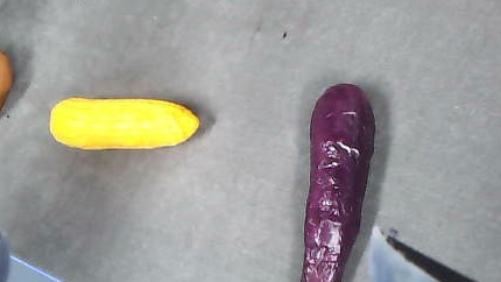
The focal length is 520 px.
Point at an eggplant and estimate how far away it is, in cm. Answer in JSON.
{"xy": [338, 187], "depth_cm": 34.0}
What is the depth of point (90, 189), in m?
0.456
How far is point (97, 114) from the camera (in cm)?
42.5
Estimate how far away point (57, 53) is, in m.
0.515
